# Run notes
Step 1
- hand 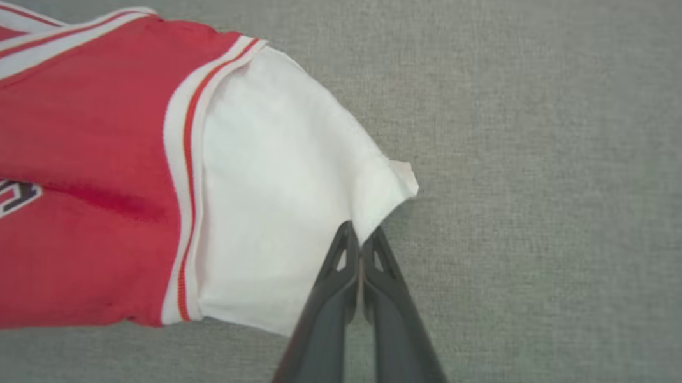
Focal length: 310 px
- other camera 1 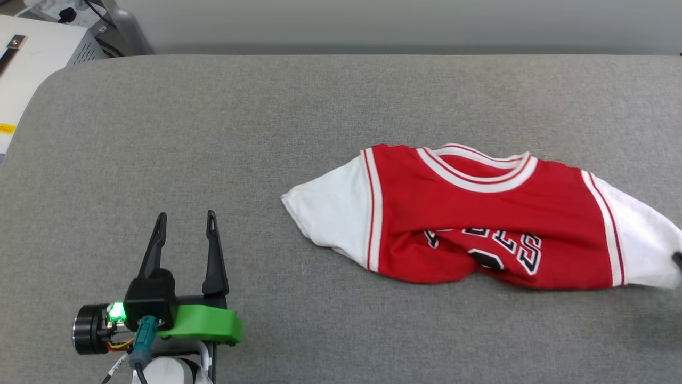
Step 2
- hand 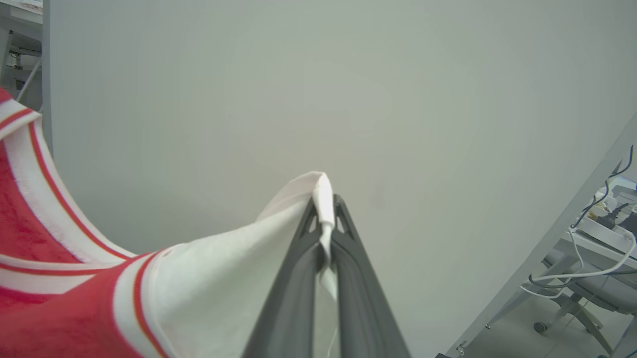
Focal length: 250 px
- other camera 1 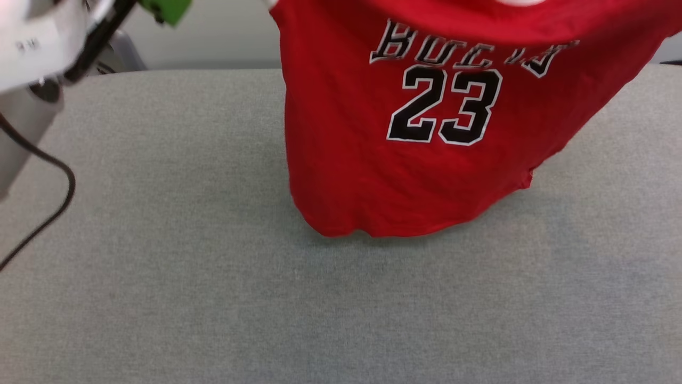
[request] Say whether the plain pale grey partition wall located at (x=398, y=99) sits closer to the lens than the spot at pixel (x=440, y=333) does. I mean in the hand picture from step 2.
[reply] yes
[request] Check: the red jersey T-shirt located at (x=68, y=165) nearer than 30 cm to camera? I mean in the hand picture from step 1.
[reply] yes
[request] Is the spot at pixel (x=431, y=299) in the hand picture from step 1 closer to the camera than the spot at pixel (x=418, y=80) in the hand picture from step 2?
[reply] yes
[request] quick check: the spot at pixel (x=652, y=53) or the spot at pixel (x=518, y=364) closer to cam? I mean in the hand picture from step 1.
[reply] the spot at pixel (x=518, y=364)
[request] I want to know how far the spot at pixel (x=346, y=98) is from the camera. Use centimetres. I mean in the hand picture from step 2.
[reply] ~44.2 cm
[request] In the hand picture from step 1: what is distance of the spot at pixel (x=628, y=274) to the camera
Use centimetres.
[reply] ~12.6 cm
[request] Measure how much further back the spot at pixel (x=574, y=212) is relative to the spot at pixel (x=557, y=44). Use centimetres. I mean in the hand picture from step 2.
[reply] ~6.8 cm
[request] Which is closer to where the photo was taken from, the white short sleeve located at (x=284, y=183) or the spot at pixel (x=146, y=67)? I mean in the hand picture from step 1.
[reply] the white short sleeve located at (x=284, y=183)
